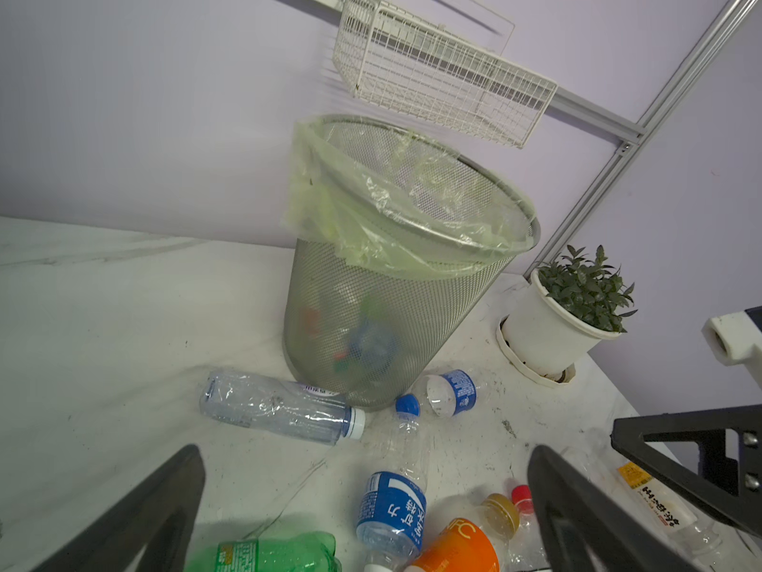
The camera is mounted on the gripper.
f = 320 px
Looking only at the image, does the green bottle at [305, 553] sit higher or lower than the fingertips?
Lower
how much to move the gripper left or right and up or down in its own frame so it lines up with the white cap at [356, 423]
1.1 centimetres to the left and 22.6 centimetres down
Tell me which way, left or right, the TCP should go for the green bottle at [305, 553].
Left
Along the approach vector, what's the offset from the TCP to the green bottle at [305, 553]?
About 8.2 centimetres
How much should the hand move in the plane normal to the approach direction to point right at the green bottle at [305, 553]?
5.0 centimetres to the left and 21.8 centimetres down
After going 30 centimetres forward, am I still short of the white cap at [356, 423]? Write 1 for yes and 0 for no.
0
